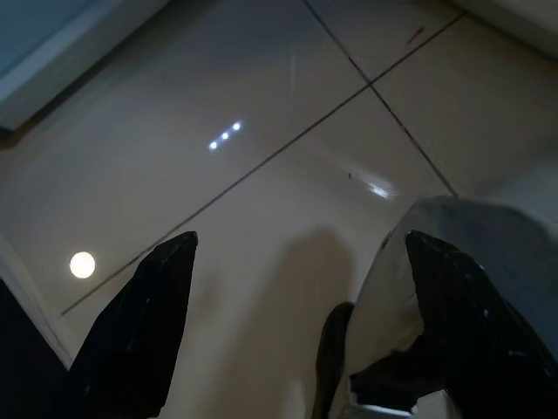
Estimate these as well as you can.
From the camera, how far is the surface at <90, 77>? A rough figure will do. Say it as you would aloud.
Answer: fifty-three centimetres
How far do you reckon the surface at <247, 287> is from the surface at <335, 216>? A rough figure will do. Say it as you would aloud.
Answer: sixteen centimetres
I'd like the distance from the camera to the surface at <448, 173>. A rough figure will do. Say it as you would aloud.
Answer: fifty-one centimetres
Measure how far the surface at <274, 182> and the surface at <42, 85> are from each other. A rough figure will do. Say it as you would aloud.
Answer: thirty-four centimetres
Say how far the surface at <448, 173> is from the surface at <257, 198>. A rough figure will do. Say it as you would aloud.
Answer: twenty-eight centimetres
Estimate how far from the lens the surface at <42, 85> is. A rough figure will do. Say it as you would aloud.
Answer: forty-seven centimetres
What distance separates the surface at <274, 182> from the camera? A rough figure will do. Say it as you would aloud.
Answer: fifty-two centimetres
